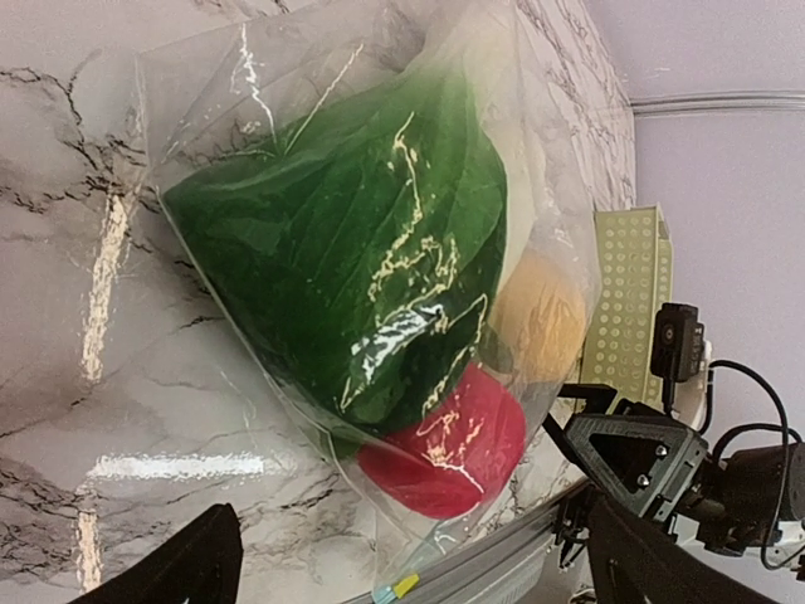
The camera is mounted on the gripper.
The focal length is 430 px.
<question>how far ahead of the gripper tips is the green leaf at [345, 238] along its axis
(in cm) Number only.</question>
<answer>5</answer>
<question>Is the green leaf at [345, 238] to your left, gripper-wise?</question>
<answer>yes</answer>
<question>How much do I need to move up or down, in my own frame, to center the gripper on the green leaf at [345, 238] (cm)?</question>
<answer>up by 6</answer>
